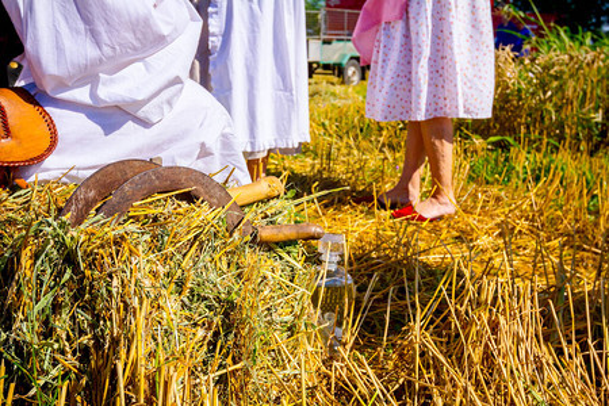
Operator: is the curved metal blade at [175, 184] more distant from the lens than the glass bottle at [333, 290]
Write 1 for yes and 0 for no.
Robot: 0
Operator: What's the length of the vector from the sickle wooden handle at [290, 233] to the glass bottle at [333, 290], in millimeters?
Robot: ~293 mm
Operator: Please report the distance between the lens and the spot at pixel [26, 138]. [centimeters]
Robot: ~189.6 cm
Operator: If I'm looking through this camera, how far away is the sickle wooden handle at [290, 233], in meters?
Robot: ~1.800 m
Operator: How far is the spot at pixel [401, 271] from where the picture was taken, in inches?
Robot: ~94.0 in
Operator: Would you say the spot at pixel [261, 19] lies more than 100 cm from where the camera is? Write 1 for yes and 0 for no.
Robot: 1
